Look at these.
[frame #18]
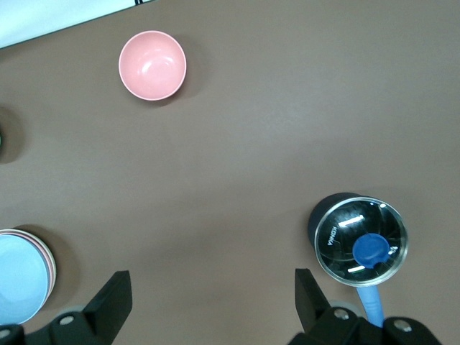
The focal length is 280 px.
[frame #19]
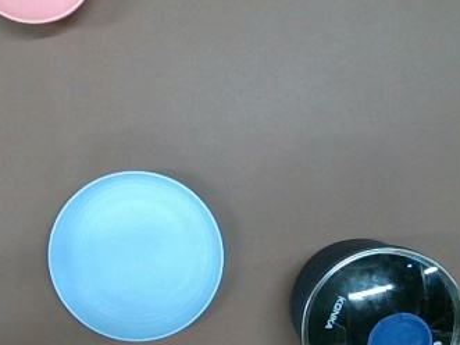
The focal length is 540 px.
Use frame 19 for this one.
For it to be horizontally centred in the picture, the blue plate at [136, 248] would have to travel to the right.
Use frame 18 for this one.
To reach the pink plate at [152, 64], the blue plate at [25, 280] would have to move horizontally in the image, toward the right.
